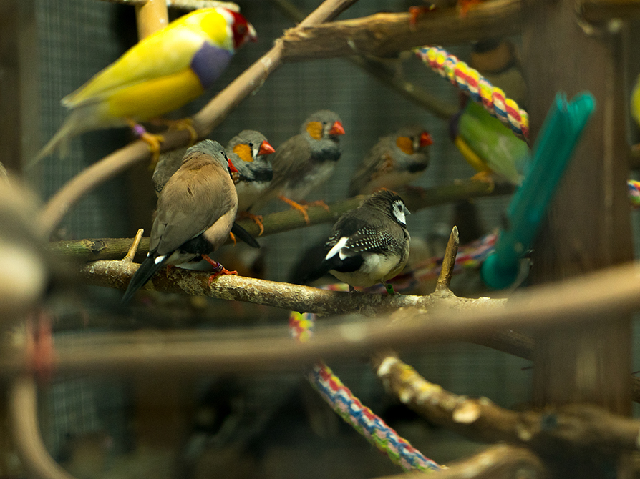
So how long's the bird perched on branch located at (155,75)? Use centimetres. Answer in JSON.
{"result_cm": 12.8}
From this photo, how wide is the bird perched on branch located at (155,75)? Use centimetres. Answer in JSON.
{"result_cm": 5.0}
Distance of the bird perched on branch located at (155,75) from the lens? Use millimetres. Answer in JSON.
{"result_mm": 378}
